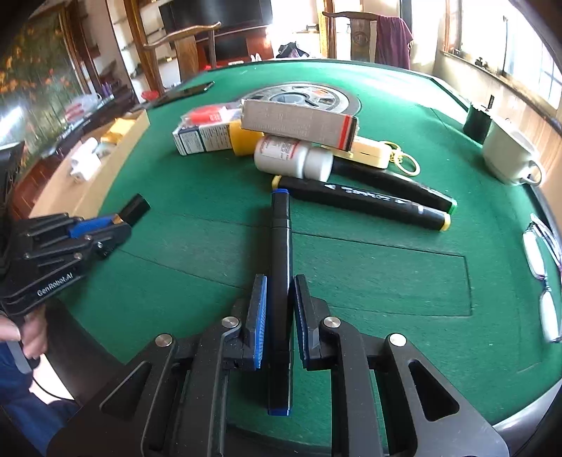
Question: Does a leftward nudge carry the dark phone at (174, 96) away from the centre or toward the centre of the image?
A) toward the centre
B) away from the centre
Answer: B)

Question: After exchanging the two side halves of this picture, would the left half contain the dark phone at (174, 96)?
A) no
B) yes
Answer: A)

